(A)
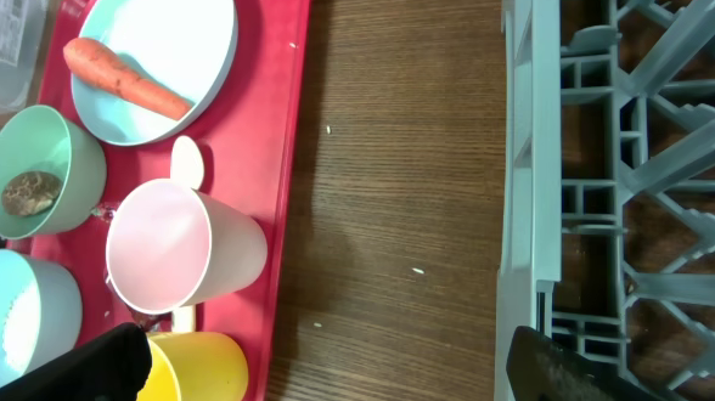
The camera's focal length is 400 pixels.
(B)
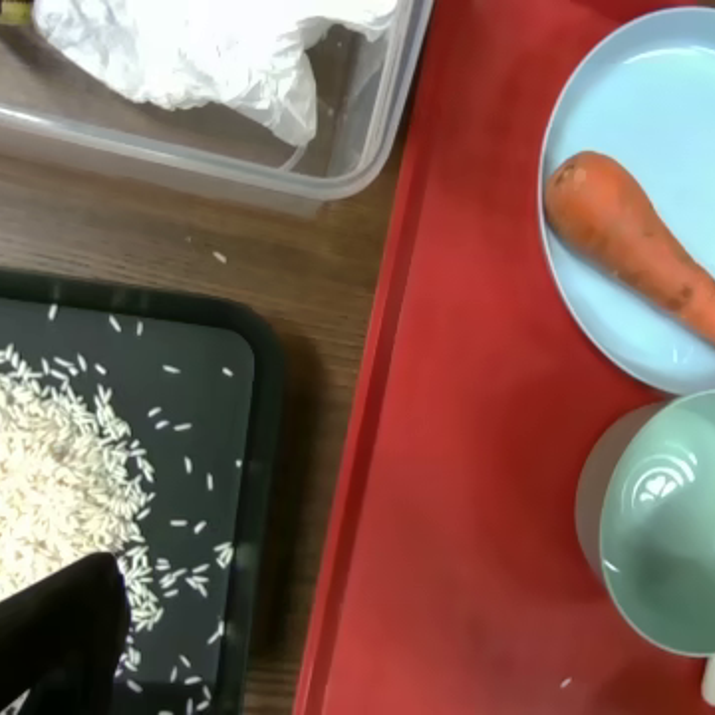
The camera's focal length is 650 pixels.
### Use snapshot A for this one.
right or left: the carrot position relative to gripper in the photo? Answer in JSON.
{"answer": "left"}

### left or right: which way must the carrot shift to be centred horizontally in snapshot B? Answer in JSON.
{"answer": "left"}

